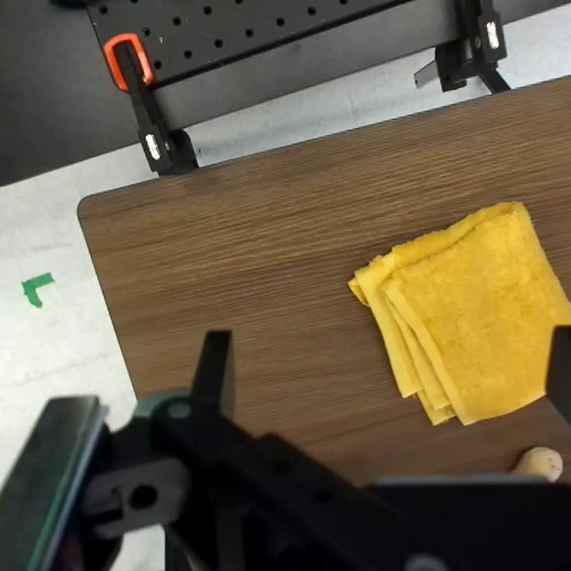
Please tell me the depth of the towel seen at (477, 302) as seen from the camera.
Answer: approx. 55.7 cm
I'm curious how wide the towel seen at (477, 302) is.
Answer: approx. 17.9 cm
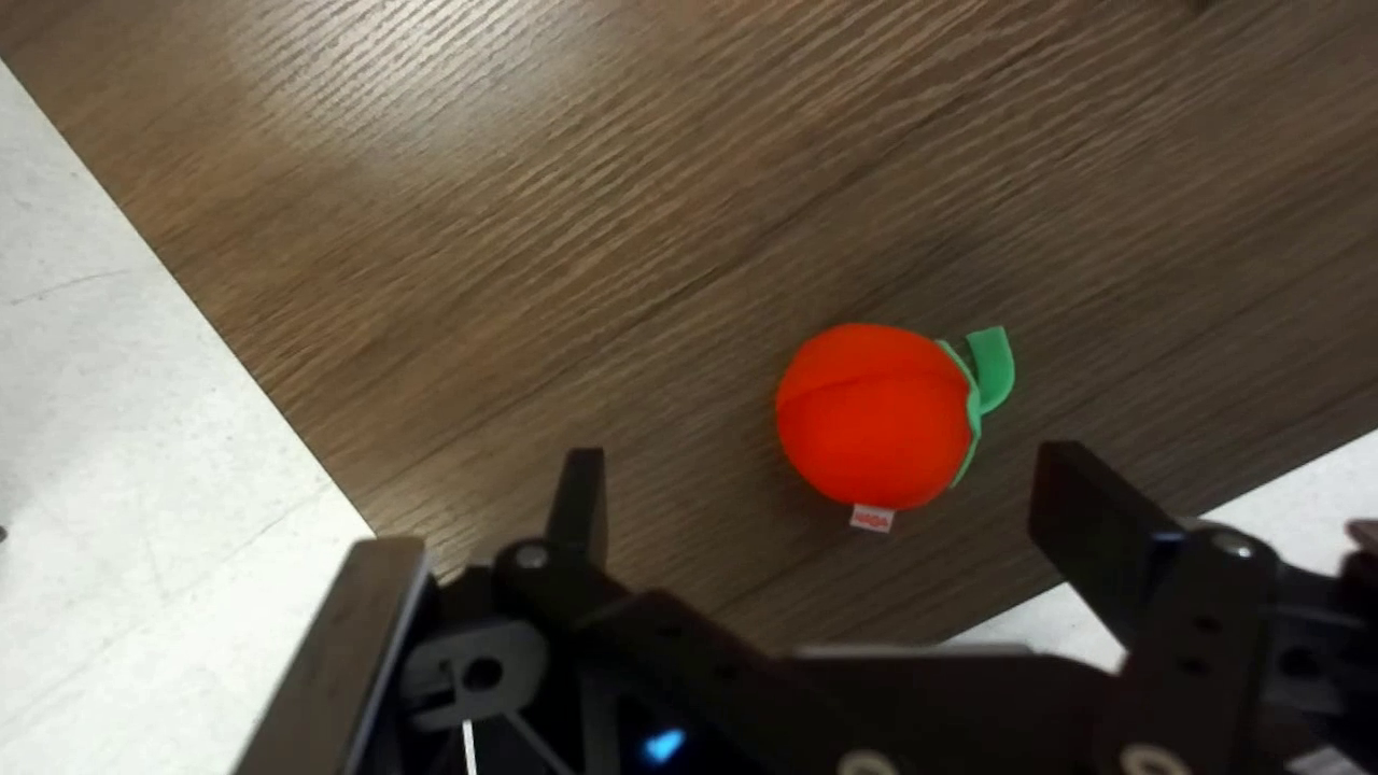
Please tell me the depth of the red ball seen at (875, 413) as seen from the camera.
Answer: approx. 21.0 cm
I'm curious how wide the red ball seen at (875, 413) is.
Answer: approx. 5.6 cm
